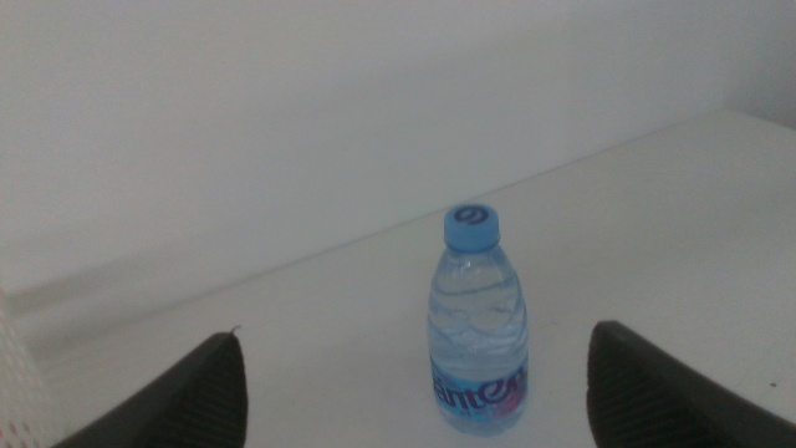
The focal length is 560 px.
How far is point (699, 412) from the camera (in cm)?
8.1
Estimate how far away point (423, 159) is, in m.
0.608
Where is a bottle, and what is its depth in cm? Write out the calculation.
Location: (476, 304)
Edge pixels: (428, 319), (526, 319)
Size in pixels = 526 − 428 = 98 px
Real size ≈ 6.2 cm
Distance from the camera = focal length × real size ÷ size in pixels = 560 × 6.2 ÷ 98 = 35.4 cm
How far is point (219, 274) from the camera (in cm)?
56.8
